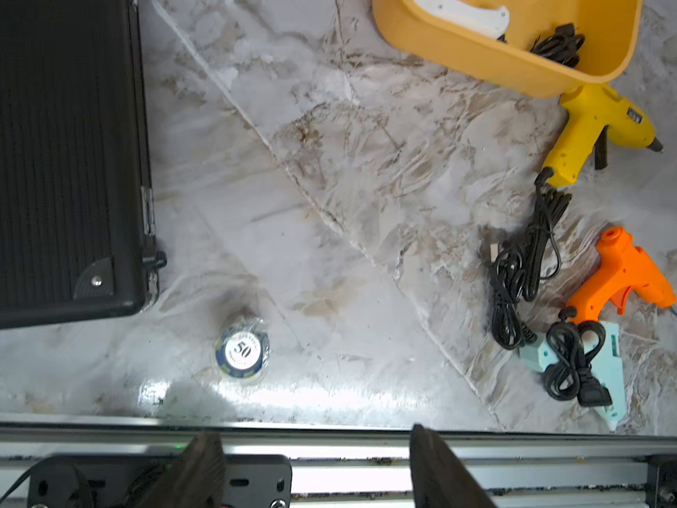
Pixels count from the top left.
> fingertips to the left of the yellow glue gun seen at <605, 118>?
Yes.
> In the frame, are the jaws right or left of the orange gun seen at <626, 271>?
Left.
> As seen in the frame, should the yellow glue gun seen at <605, 118> be carried up or down to reach the orange gun seen at <626, 271>?
Down.
